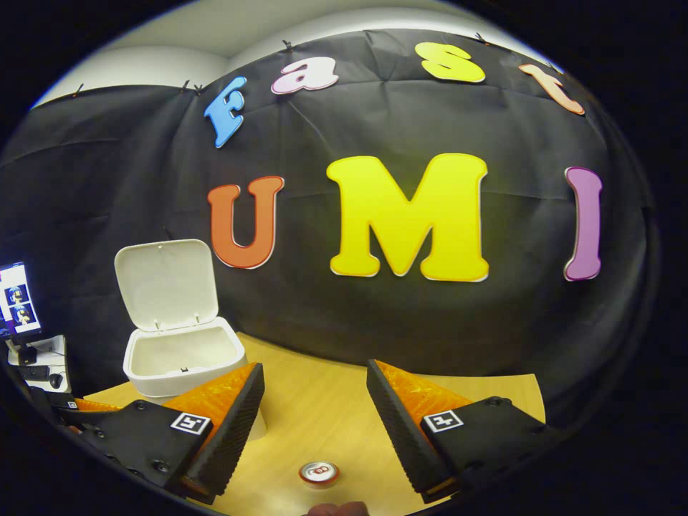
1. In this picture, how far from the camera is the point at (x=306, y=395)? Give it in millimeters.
~493 millimeters
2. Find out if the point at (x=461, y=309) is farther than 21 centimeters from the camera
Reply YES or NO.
YES
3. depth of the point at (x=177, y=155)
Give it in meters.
~0.709 meters
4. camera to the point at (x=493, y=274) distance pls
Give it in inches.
~16.6 inches
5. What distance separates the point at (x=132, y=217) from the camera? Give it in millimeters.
~582 millimeters
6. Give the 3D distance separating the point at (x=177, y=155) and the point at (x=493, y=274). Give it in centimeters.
~120.7 centimeters
